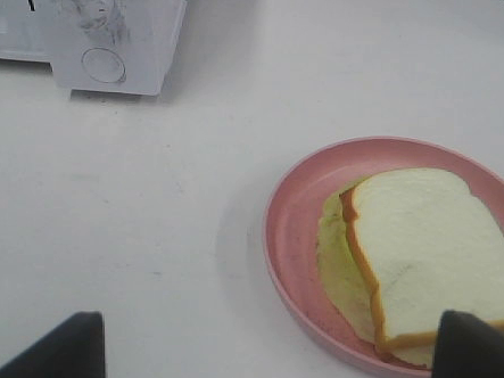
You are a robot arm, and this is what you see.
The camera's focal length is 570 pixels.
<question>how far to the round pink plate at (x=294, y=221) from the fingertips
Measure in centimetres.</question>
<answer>32.2 centimetres.</answer>
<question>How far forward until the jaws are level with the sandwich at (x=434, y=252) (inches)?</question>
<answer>9.3 inches.</answer>
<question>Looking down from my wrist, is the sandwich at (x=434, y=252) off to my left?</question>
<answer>No.</answer>
